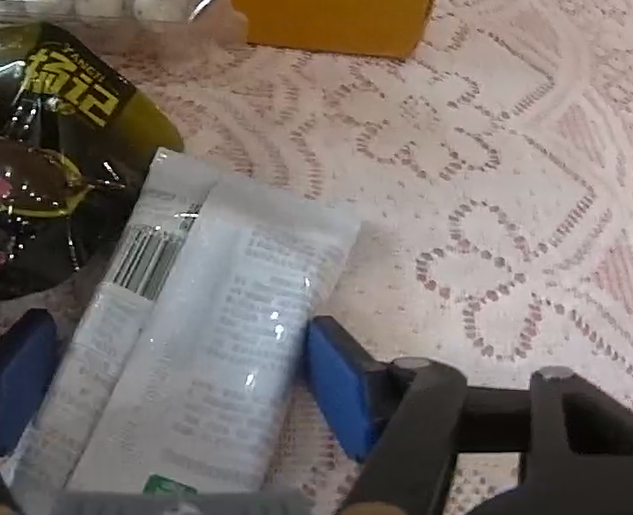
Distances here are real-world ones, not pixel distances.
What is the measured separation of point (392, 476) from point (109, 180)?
4.97 inches

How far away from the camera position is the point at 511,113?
0.241 m

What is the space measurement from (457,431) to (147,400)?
65 mm

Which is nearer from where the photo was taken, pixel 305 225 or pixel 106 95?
pixel 305 225

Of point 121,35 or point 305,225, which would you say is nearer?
point 305,225

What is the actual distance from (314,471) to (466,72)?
175 mm

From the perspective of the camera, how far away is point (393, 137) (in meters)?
0.221

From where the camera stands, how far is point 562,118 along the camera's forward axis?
0.807 ft

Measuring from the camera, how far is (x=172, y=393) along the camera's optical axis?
127 millimetres

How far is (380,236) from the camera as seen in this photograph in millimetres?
196

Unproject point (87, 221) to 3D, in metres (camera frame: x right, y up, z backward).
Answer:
(-0.057, 0.009, -0.157)

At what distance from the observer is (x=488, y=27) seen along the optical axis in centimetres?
27.4

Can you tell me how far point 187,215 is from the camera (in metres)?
0.146

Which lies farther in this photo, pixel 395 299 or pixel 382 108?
pixel 382 108

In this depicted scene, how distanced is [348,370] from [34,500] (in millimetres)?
65

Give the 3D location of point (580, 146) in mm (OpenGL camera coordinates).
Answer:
(103, 39, -237)

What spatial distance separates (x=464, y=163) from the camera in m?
0.221
